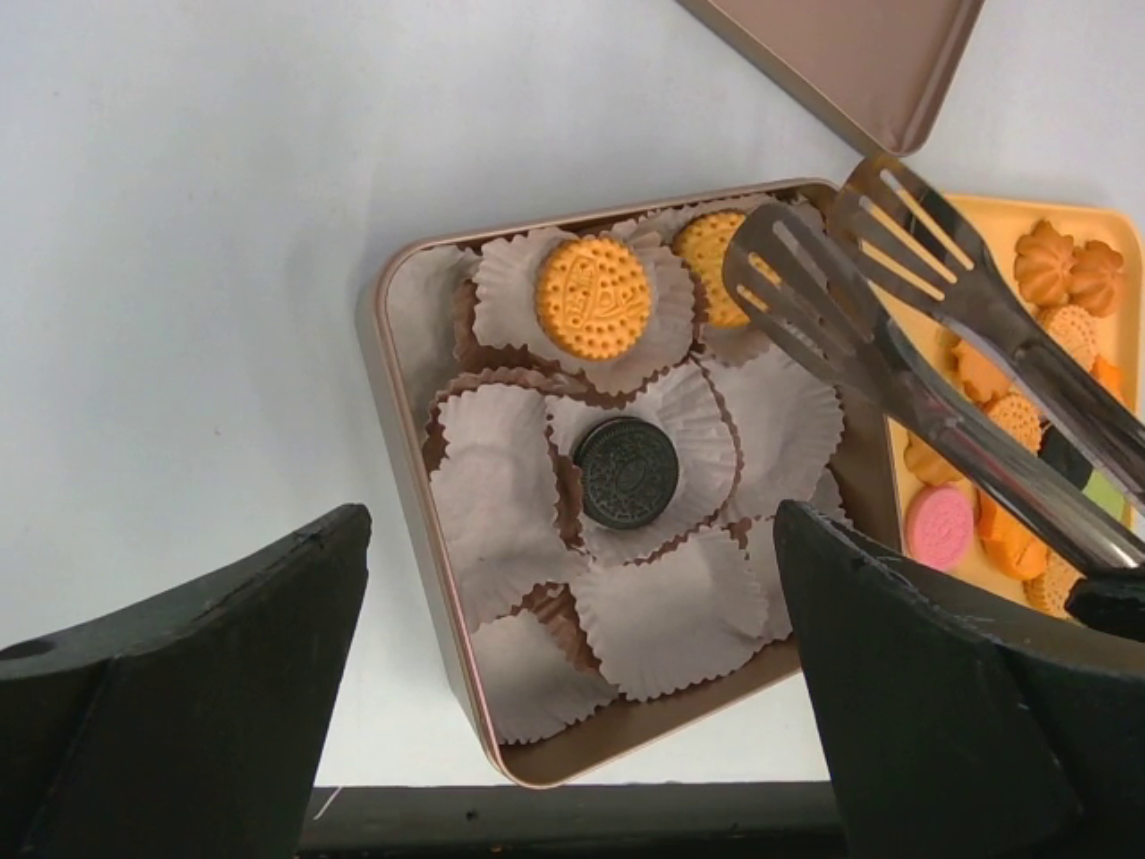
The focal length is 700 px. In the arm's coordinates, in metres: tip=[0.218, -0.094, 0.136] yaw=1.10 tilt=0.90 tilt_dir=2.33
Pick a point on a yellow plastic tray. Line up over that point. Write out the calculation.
Yellow plastic tray: at (999, 219)
Going straight down, the gripper lands at: (446, 466)
Offset right in the picture ≈ 0.297 m
Offset up in the picture ≈ 0.120 m
Picture right, in the arm's axes = (cos(yaw), sin(yaw)) = (cos(1.10), sin(1.10)) = (0.454, 0.891)
Picture up, in the arm's axes = (-sin(yaw), cos(yaw)) = (-0.891, 0.454)
Move = offset right × picture right + offset up × picture up = 0.297 × (0.454, 0.891) + 0.120 × (-0.891, 0.454) = (0.028, 0.319) m
Target = tip + move = (0.218, -0.094) + (0.028, 0.319) = (0.246, 0.225) m
Length of the move = √(0.028² + 0.319²) = 0.320 m
Lined up already (within 0.02 m)? 0.320 ≥ 0.02, so no
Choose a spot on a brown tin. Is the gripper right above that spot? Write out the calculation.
Brown tin: at (621, 725)
Going straight down, the gripper lands at: (446, 466)
Offset right in the picture ≈ 0.057 m
Offset up in the picture ≈ -0.097 m
Picture right, in the arm's axes = (cos(yaw), sin(yaw)) = (cos(1.10), sin(1.10)) = (0.454, 0.891)
Picture up, in the arm's axes = (-sin(yaw), cos(yaw)) = (-0.891, 0.454)
Move = offset right × picture right + offset up × picture up = 0.057 × (0.454, 0.891) + (-0.097) × (-0.891, 0.454) = (0.112, 0.007) m
Target = tip + move = (0.218, -0.094) + (0.112, 0.007) = (0.330, -0.087) m
Length of the move = √(0.112² + 0.007²) = 0.112 m
Lined up (within 0.02 m)? 0.112 ≥ 0.02, so no
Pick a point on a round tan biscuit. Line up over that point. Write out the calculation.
Round tan biscuit: at (594, 294)
Going straight down, the gripper lands at: (446, 466)
Offset right in the picture ≈ 0.055 m
Offset up in the picture ≈ 0.065 m
Picture right, in the arm's axes = (cos(yaw), sin(yaw)) = (cos(1.10), sin(1.10)) = (0.454, 0.891)
Picture up, in the arm's axes = (-sin(yaw), cos(yaw)) = (-0.891, 0.454)
Move = offset right × picture right + offset up × picture up = 0.055 × (0.454, 0.891) + 0.065 × (-0.891, 0.454) = (-0.033, 0.079) m
Target = tip + move = (0.218, -0.094) + (-0.033, 0.079) = (0.185, -0.015) m
Length of the move = √((-0.033)² + 0.079²) = 0.086 m
Lined up already (within 0.02 m)? 0.086 ≥ 0.02, so no
